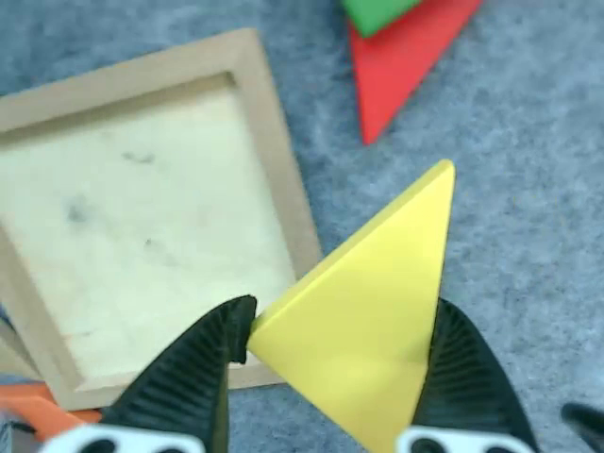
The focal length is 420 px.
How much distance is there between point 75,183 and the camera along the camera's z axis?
0.147m

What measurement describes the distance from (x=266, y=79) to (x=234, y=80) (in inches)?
0.41

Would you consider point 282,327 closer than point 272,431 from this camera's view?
Yes

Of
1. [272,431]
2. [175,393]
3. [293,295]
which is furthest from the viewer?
[272,431]

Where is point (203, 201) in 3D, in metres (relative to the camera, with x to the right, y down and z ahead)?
(-0.037, -0.009, 0.146)

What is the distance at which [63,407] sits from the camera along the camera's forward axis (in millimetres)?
173

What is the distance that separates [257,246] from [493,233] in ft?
0.263

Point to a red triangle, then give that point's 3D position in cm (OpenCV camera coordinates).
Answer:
[405, 57], at (2.6, -4.7, 11.8)

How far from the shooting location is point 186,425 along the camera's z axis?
77mm

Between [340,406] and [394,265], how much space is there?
1.69 inches

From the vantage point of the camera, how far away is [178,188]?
14.5 centimetres

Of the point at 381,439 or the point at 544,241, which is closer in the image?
the point at 381,439

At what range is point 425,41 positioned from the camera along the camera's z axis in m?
0.116

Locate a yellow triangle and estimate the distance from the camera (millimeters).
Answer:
[363, 302], 105 millimeters

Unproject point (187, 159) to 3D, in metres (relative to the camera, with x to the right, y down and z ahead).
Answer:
(-0.041, -0.022, 0.141)

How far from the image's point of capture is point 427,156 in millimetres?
135

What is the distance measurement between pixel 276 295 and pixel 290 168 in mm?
49

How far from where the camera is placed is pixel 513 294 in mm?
151

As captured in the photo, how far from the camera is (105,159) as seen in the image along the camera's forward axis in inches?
5.66
